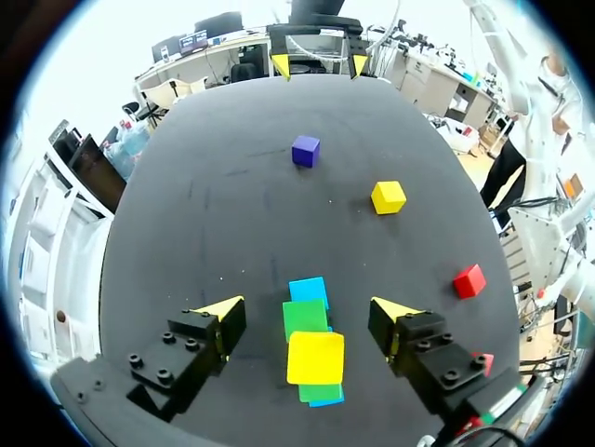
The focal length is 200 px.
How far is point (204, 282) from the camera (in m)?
0.193
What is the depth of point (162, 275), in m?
0.193
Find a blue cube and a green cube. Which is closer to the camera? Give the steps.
Blue cube: at (309, 289), depth ≈ 16.5 cm
Green cube: at (302, 316), depth ≈ 12.8 cm
Comparison: 12.8 < 16.5
Closer: green cube
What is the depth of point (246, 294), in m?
0.190
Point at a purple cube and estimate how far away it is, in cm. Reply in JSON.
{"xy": [307, 146], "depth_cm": 24.7}
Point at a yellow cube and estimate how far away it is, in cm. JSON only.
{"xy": [317, 353], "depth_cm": 9.1}
